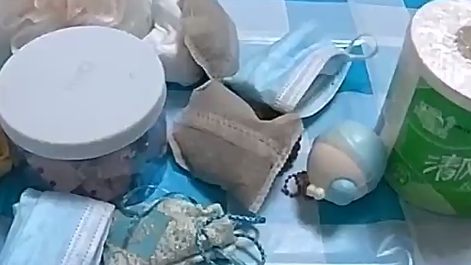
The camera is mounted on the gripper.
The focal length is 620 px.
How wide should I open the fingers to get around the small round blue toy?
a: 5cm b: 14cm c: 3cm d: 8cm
a

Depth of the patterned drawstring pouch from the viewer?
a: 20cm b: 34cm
b

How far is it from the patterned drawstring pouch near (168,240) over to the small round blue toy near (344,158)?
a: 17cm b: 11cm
b

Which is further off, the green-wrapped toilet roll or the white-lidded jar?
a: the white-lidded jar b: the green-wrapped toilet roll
a

